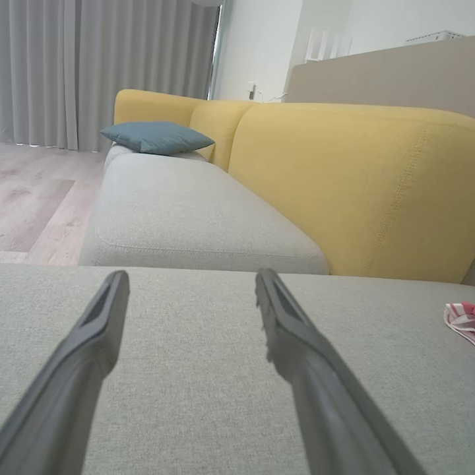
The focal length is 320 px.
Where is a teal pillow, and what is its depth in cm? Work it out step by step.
Pixel: (150, 137)
Endpoints: (108, 138), (209, 138)
Size in pixels = 209 - 108 = 101 px
Real size ≈ 56.8 cm
Distance = focal length × real size / size in pixels = 320 × 56.8 / 101 = 180.0 cm
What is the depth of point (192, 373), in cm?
29.4
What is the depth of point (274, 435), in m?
0.248
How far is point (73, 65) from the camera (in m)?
3.198
